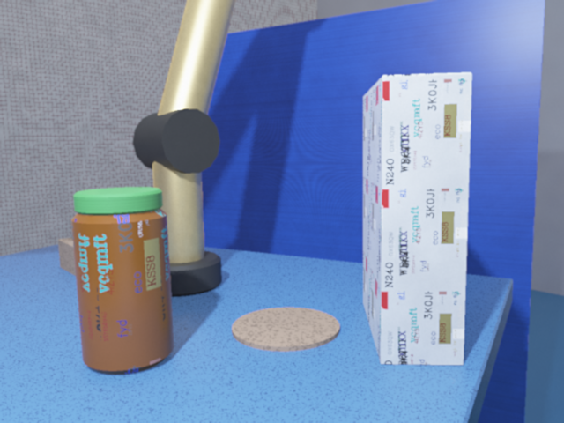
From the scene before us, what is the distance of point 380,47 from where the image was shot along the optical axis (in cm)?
92.8

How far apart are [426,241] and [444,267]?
24mm

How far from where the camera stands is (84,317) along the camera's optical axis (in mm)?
359

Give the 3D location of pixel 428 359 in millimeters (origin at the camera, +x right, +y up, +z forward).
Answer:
(110, -110, 366)

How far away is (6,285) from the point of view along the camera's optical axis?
61.1 centimetres

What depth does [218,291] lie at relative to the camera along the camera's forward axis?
1.857ft

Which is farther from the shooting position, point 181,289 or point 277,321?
point 181,289

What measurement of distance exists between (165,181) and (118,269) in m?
0.21

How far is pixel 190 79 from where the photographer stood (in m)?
0.55

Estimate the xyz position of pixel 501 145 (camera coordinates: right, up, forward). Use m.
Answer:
(0.381, 0.114, 0.847)

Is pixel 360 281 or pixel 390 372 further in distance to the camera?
pixel 360 281

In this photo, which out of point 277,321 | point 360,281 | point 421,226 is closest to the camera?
point 421,226

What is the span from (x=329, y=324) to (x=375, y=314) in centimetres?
6.0

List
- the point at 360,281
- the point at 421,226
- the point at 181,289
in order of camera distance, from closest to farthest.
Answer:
1. the point at 421,226
2. the point at 181,289
3. the point at 360,281

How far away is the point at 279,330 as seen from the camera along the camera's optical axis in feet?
1.42

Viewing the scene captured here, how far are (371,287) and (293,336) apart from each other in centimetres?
8.0

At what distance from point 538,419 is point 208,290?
1443 mm

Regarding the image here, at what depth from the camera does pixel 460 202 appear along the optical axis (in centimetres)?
34.8

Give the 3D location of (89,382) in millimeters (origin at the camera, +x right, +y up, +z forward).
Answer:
(-138, -123, 351)

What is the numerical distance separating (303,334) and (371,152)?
16.7 cm

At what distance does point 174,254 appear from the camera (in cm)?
55.8

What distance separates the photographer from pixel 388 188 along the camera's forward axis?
1.150 feet

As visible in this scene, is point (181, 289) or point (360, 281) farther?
point (360, 281)
